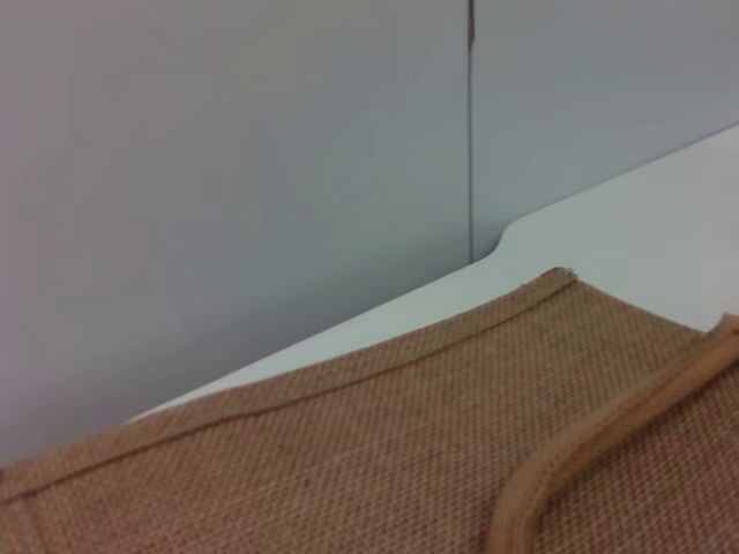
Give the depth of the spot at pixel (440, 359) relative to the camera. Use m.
About 0.300 metres.
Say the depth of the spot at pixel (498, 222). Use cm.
Roughly 42.6 centimetres from the viewpoint.
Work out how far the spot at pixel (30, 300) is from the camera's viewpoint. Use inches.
Estimated at 10.6 inches.
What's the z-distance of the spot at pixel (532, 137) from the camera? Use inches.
It's roughly 16.7 inches from the lens.
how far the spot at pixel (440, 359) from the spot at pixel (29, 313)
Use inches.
Looks like 6.5 inches.
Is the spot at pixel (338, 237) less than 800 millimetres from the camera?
Yes
